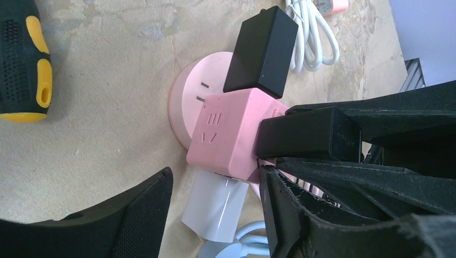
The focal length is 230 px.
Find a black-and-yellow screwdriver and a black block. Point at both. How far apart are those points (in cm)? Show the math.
Black-and-yellow screwdriver: at (26, 69), depth ≈ 12.6 cm
Black block: at (265, 44), depth ≈ 17.5 cm
Offset in the image plane ≈ 14.3 cm
Depth offset = 17.5 - 12.6 = 4.9 cm
Straight-line distance = sqrt(offset in the image plane^2 + depth offset^2) = sqrt(14.3^2 + 4.9^2) = 15.1 cm
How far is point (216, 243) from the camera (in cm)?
18.6
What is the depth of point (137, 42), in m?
0.19
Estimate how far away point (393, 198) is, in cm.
10.8
